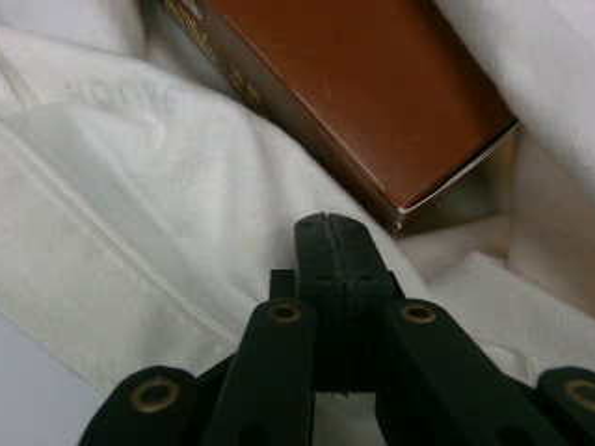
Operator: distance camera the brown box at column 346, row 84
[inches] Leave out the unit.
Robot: 4.1
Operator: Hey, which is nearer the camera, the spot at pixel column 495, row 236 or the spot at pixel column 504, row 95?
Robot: spot at pixel column 504, row 95
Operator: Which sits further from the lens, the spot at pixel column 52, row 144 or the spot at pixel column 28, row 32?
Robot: spot at pixel column 28, row 32
